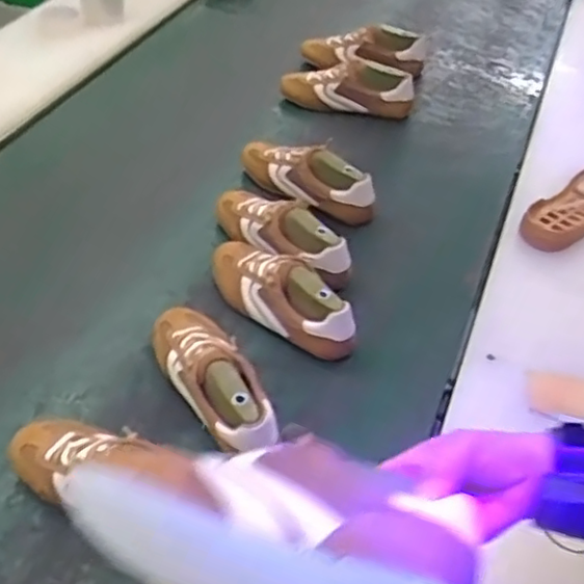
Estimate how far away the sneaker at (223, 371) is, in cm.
77.9
